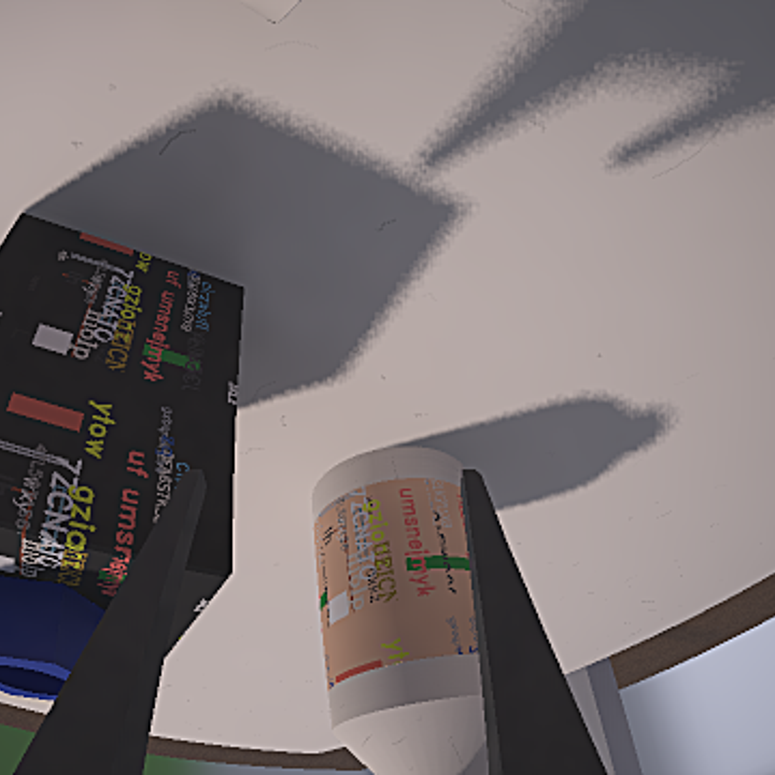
pointing line of jaws within 2.5 cm of the box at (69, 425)
True or false? False.
pointing line of jaws within 2 cm of the point at (134, 304)
True or false? False.
pointing line of jaws within 5 cm of the point at (700, 257)
True or false? False.
pointing line of jaws within 3.9 cm of the bottle
True or false? False.
pointing line of jaws within 3.1 cm of the point at (349, 46)
True or false? False.
How far should the hand move laterally to line up with the nut (centimeters)? No need to be exact. Close to 6 cm to the left.
